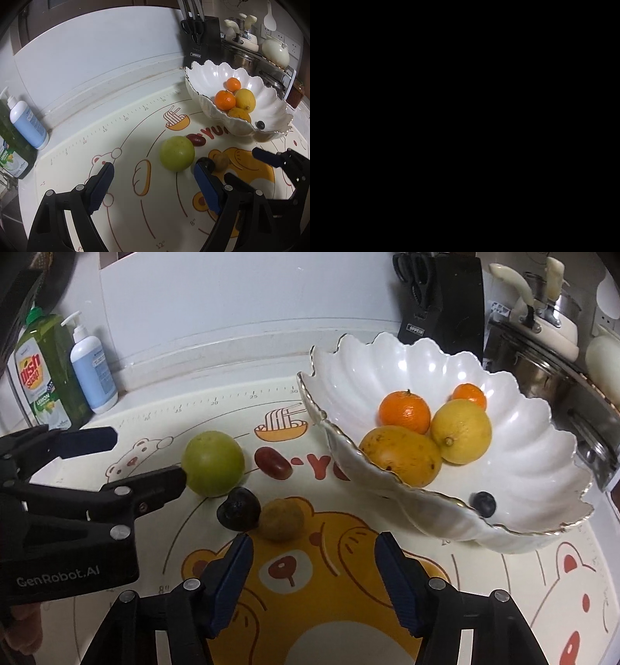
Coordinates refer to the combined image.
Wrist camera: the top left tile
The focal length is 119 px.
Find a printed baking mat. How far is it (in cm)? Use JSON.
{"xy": [123, 139], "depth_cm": 20.7}
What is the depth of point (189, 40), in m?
0.303
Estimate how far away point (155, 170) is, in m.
0.167
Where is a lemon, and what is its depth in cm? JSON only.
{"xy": [246, 100], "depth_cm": 18.3}
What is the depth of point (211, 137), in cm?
19.5
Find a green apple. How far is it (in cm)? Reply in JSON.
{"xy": [177, 153], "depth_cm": 13.8}
